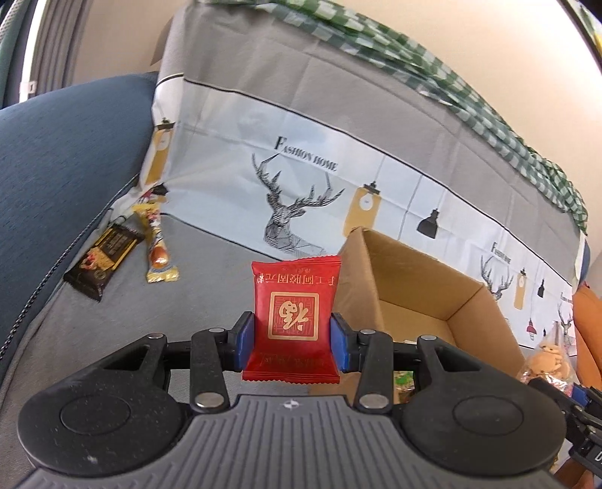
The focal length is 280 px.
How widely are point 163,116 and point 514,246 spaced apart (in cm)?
93.3

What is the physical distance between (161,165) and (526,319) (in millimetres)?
1065

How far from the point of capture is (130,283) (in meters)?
0.290

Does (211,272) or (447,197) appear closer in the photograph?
(211,272)

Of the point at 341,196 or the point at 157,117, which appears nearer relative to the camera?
the point at 157,117

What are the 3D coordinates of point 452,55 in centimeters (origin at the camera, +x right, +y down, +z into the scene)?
(45.3, -55.4, 55.2)

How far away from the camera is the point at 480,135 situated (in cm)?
54.1

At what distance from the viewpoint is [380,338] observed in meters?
0.097

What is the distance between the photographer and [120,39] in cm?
49.6

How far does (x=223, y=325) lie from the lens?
12.11 inches

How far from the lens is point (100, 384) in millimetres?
57

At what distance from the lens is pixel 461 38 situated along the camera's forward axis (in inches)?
20.30

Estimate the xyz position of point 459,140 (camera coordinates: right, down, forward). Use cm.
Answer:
(39.5, -26.1, 54.1)

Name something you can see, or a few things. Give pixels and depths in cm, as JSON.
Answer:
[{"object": "dark bar", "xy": [103, 261], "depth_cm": 27.6}, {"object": "yellow stick", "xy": [158, 248], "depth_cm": 31.5}, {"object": "grey sofa seat", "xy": [211, 271], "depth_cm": 36.3}, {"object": "red packet", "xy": [294, 320], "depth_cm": 14.7}, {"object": "box", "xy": [432, 296], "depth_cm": 42.3}]

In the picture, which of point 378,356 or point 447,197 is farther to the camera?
point 447,197

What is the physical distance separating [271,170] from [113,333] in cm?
38.9

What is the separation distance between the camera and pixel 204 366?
0.074m

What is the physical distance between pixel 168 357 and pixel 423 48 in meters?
0.843
